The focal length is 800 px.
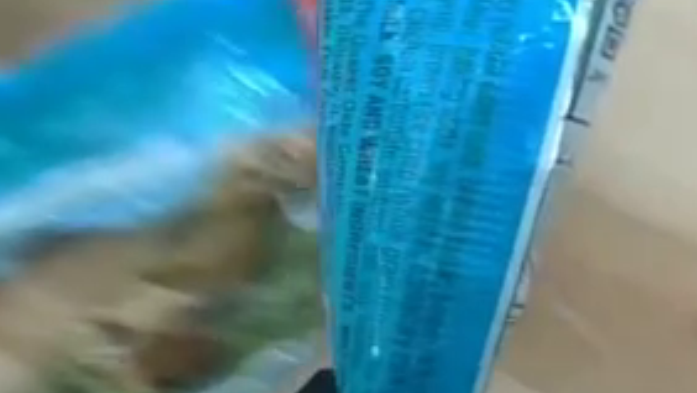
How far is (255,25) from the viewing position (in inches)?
5.34

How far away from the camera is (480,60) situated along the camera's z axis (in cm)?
6.8

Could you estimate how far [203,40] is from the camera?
0.137 m

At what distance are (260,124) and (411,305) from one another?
0.074 meters

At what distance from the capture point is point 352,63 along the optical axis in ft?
0.242

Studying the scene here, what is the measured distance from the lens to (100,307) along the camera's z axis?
0.156 meters

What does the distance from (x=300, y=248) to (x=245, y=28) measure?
0.040 m

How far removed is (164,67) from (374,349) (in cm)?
8.2

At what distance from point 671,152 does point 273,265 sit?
7.3cm

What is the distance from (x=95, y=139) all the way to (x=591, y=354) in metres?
0.098

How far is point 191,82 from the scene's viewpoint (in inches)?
5.41

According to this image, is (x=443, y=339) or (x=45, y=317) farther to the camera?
(x=45, y=317)

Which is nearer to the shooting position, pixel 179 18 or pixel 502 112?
pixel 502 112

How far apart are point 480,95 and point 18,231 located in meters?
0.106

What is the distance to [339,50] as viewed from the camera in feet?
0.244

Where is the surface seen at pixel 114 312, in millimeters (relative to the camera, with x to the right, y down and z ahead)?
(-47, 23, 156)

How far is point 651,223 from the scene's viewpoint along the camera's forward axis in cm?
14.6

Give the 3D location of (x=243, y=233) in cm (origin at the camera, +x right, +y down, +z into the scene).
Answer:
(-1.9, 0.7, 14.5)

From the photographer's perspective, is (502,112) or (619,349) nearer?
(502,112)

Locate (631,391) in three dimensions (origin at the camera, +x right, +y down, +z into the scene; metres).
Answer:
(0.052, 0.036, 0.148)

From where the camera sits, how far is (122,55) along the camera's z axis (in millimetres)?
140
